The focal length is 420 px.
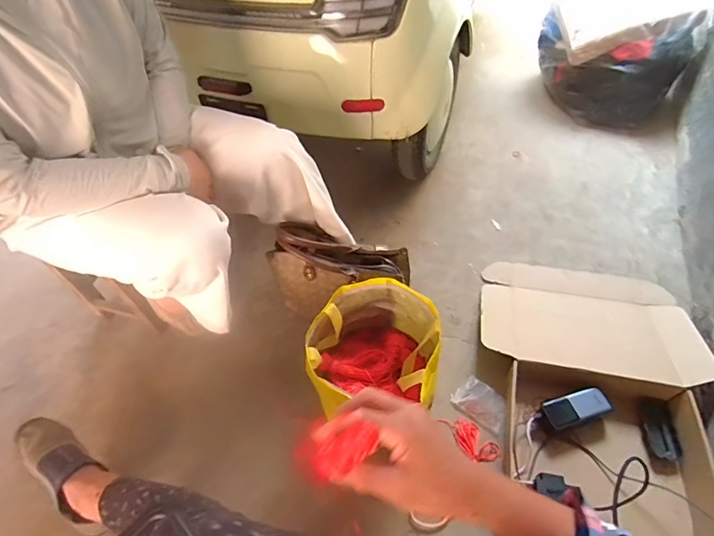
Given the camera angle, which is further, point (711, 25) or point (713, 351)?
point (711, 25)

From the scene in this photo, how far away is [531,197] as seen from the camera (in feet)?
4.132

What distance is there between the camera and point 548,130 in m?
1.419

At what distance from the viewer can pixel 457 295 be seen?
104.5 cm

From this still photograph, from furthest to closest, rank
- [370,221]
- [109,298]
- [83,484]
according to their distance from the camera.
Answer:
[370,221] → [109,298] → [83,484]

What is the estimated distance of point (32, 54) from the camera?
1.774ft

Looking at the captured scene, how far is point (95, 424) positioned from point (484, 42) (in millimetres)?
2160

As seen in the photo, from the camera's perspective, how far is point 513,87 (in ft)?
5.300

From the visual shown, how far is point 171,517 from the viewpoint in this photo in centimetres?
38.9

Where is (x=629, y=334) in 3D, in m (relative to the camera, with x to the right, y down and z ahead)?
(0.576, 0.140, 0.880)

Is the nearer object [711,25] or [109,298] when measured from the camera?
[109,298]

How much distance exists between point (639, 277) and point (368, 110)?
0.783 m

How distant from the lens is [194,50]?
1076 mm

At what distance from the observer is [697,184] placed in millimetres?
1052

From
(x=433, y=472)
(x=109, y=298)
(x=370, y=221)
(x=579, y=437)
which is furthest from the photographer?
(x=370, y=221)

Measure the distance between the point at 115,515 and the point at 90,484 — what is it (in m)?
0.090

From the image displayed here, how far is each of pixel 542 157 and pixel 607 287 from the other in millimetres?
515

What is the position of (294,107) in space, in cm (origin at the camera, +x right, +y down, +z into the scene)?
(-15.6, -39.8, 103.1)

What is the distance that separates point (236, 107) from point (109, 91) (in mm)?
488

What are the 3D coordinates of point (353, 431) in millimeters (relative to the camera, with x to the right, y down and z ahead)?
(-3, 137, 348)

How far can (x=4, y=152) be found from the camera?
21.19 inches

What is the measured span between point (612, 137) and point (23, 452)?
5.690ft

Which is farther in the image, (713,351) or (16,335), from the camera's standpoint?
(16,335)
